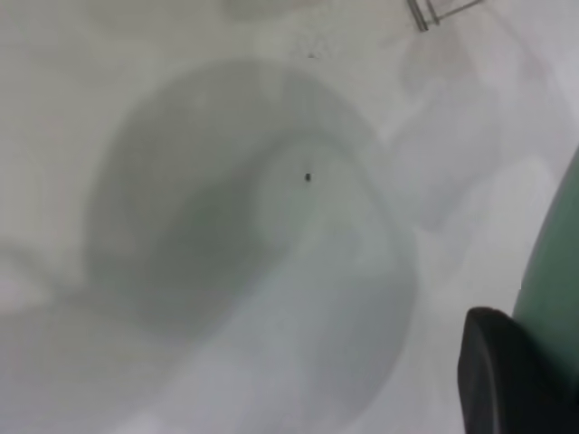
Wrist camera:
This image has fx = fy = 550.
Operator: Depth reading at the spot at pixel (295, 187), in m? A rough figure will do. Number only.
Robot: 0.29
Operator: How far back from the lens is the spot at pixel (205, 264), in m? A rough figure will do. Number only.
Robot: 0.25
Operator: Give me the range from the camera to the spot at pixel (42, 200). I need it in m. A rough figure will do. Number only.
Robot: 0.21
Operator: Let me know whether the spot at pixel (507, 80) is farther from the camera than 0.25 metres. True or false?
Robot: True.
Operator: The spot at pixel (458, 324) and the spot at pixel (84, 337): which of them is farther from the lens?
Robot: spot at pixel (458, 324)
